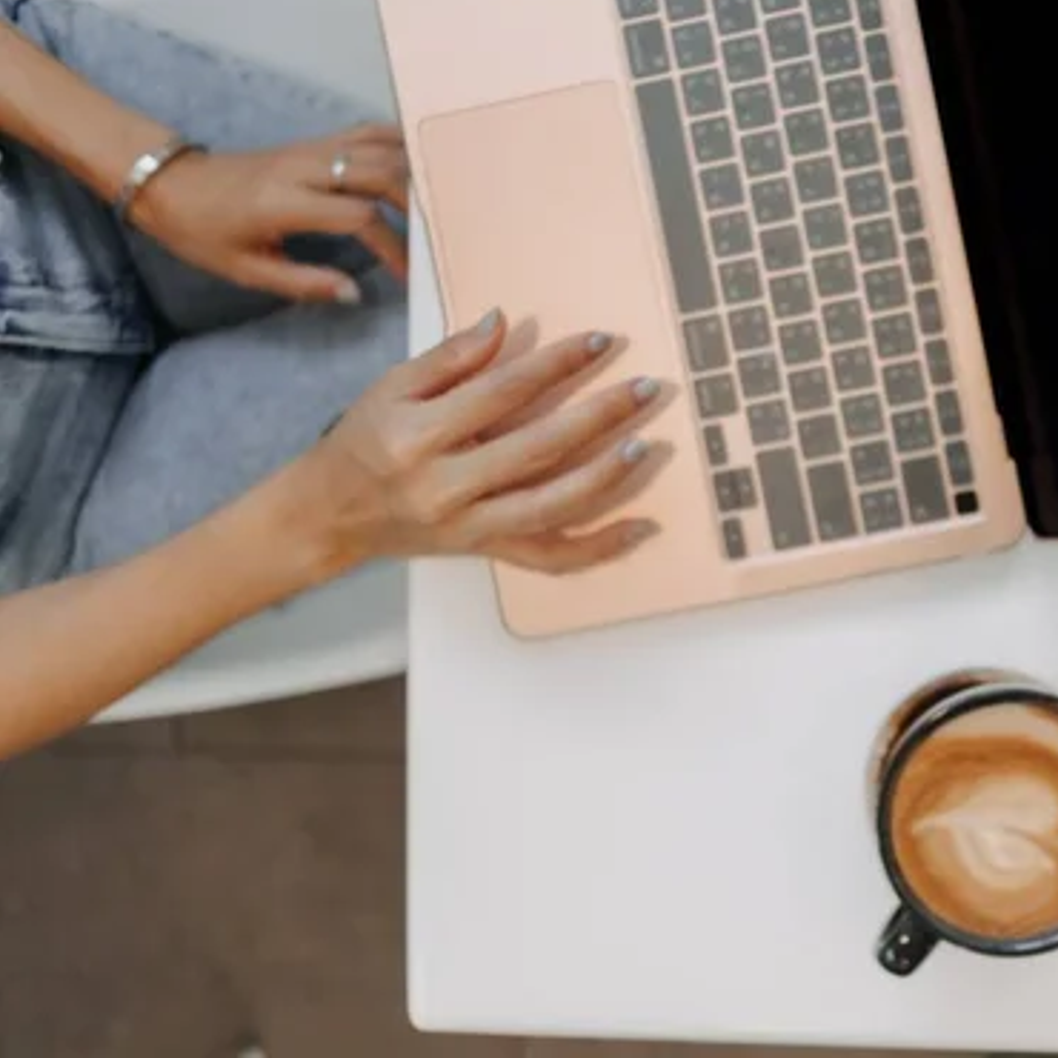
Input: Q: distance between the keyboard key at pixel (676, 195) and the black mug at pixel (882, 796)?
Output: The Euclidean distance from the keyboard key at pixel (676, 195) to the black mug at pixel (882, 796) measures 24.9 centimeters.
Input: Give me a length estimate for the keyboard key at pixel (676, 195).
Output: Measured end to end, the keyboard key at pixel (676, 195) is approximately 9.1 centimeters.
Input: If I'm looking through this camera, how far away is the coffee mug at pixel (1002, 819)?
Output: Along the camera's viewing axis, the coffee mug at pixel (1002, 819) is 93.2 centimeters out.
